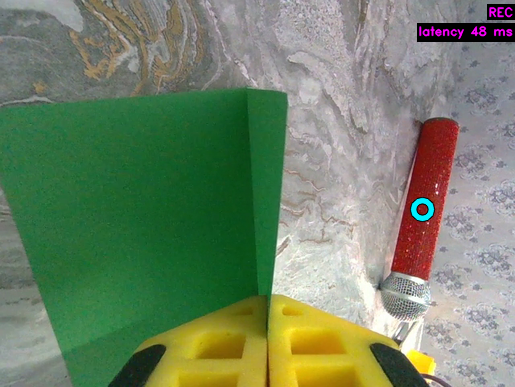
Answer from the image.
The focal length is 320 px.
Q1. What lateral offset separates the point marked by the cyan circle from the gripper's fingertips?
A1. Right 6.8 inches.

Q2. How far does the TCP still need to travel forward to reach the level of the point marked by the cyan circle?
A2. 9.3 inches.

